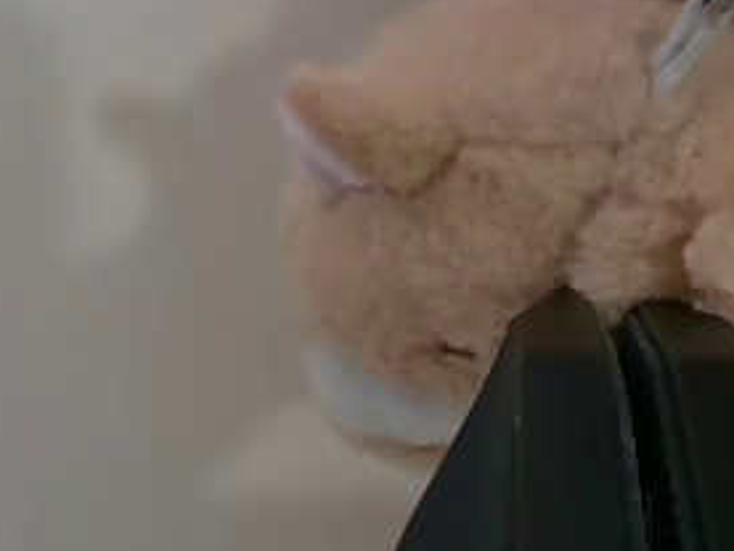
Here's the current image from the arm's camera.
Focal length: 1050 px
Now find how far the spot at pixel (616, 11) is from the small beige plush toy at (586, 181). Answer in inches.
0.7 inches
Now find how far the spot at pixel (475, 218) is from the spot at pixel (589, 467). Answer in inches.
1.4 inches
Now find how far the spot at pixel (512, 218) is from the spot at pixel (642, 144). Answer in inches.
0.5 inches
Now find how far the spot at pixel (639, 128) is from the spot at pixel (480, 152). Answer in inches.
0.6 inches
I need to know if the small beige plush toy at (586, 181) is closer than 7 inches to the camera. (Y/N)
Y
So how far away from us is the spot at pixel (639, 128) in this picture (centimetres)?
9.2 centimetres
